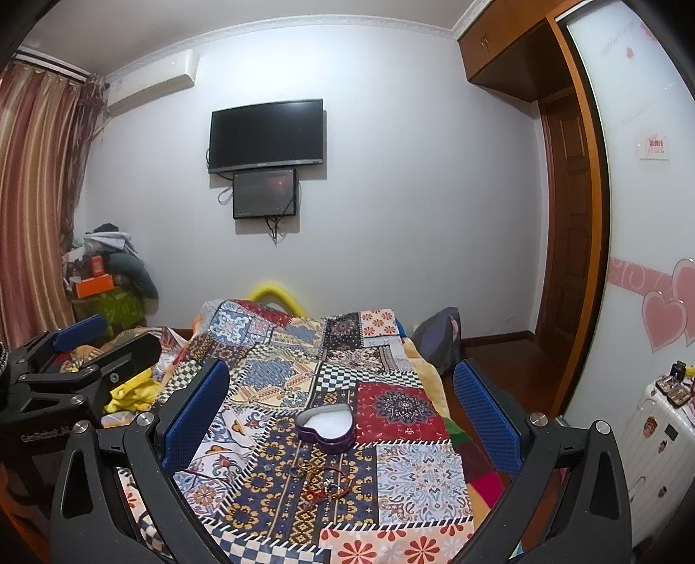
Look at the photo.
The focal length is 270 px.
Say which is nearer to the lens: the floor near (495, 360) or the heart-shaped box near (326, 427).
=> The heart-shaped box is nearer the lens.
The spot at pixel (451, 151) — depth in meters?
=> Roughly 1.52 m from the viewpoint.
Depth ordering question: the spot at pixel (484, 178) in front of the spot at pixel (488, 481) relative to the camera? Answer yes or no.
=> No.
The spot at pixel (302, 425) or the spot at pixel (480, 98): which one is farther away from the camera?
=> The spot at pixel (480, 98) sits farther back.
